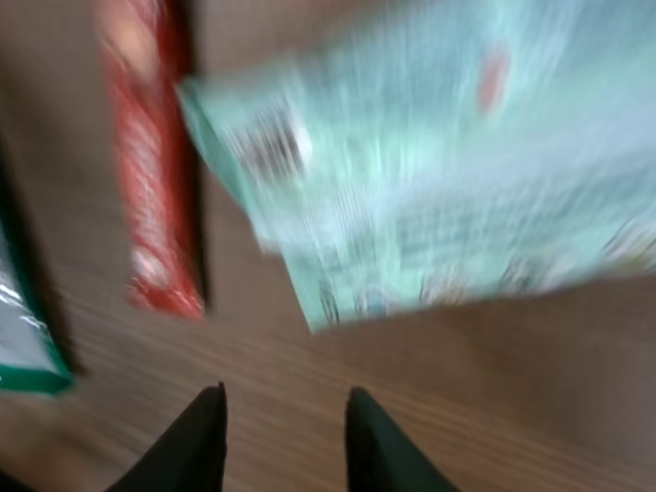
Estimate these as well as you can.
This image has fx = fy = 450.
Of the point at (254, 459) and the point at (626, 395), the camera is farther from the point at (254, 459).
Of the point at (113, 129) and the point at (155, 423), the camera is farther from the point at (155, 423).
Of the point at (554, 26) and the point at (36, 267), the camera is farther from the point at (36, 267).
Seen from the camera, the point at (84, 376) lies at a depth of 23.8 centimetres.
The point at (626, 395) and the point at (554, 26) sit about 10.7 centimetres from each other.
Between the point at (113, 129) and the point at (36, 267), the distance is 10.0 centimetres.
